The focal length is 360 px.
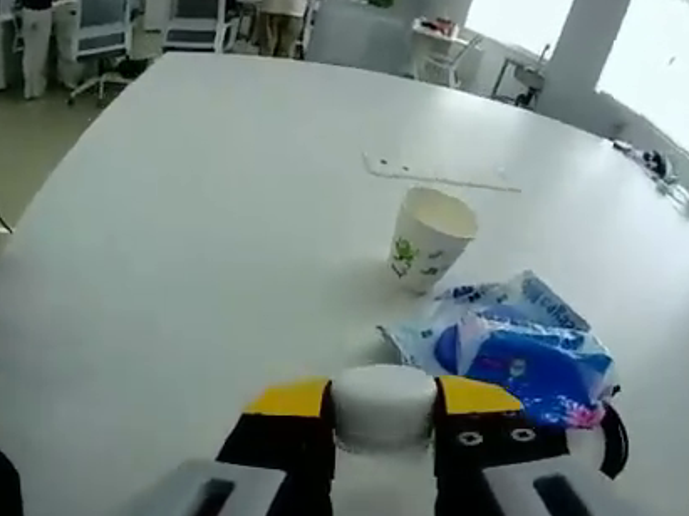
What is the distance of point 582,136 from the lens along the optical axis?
1092 mm

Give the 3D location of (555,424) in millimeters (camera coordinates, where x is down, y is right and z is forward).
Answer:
(134, 156, 215)

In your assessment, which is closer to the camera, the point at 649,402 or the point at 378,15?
the point at 649,402

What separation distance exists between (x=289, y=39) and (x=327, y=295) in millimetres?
2640

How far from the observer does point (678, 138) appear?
4.909 feet

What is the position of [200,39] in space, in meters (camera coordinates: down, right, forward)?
(-1.486, -1.065, 1.992)

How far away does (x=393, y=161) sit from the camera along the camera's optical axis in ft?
1.727

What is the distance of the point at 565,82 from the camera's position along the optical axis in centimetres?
238.6

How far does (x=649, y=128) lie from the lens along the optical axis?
1687 mm

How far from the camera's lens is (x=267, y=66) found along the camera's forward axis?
78.6cm

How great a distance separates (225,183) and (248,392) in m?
0.257

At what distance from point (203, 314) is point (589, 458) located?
1.143 feet

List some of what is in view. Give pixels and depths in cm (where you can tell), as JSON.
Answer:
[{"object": "white paper cup", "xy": [429, 238], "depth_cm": 28.1}, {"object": "wide white bench", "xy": [171, 245], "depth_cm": 31.3}, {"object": "coiled black cable", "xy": [612, 443]}, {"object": "flat white sheet", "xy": [440, 176], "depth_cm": 52.3}]

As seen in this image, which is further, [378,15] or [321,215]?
[378,15]

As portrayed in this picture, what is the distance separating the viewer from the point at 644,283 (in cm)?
43.3

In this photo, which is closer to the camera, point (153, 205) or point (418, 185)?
point (153, 205)

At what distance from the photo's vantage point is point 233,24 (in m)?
2.176

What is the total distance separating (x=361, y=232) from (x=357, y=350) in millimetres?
151
